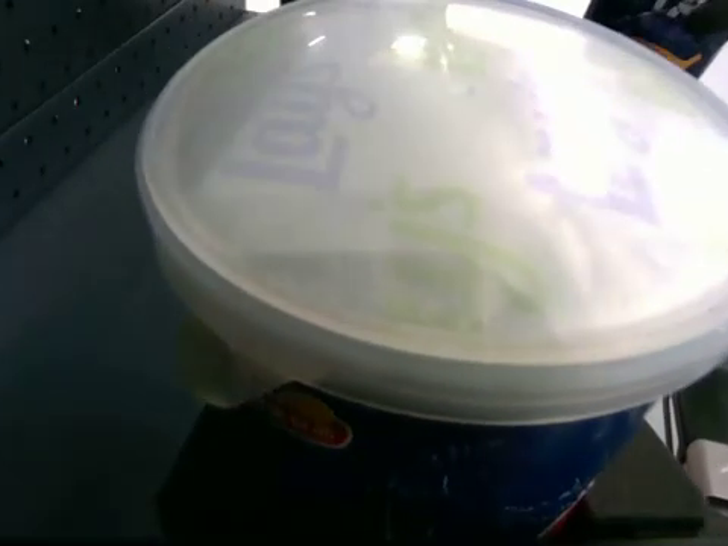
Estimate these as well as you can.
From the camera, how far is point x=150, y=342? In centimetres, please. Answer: 27.3 cm.
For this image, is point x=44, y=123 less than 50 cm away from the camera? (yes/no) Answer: Yes.
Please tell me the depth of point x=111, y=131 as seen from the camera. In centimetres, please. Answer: 40.0 cm.
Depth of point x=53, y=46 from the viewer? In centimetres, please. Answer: 33.0 cm.
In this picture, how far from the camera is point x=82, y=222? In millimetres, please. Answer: 330 mm.
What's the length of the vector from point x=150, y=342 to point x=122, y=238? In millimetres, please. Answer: 87 mm.
